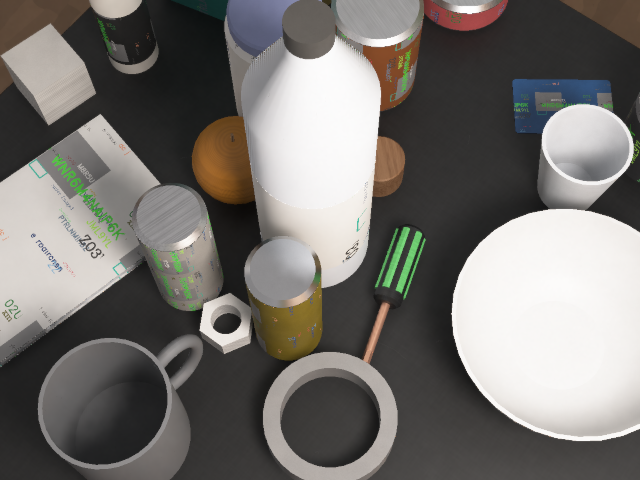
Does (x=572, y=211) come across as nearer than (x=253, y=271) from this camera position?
No

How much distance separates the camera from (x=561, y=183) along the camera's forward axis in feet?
2.71

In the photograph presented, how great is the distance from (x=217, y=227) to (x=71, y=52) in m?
0.19

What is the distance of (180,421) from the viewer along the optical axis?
761mm

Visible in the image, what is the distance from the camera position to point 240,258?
874 millimetres

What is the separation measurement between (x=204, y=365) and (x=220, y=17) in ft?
1.06

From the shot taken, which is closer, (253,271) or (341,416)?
(253,271)

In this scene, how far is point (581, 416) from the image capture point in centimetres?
80.3

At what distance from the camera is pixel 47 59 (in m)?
0.89

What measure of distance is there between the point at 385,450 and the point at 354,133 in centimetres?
26.2

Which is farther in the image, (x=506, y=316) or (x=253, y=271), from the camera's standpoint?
(x=506, y=316)

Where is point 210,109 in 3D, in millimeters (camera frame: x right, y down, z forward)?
(-96, -114, 929)

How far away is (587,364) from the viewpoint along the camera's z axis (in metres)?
0.83

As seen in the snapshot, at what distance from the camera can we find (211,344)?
844mm

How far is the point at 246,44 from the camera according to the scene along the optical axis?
0.79 meters

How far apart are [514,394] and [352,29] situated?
309mm

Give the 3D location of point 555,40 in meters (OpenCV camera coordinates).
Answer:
(0.212, -0.179, 0.954)
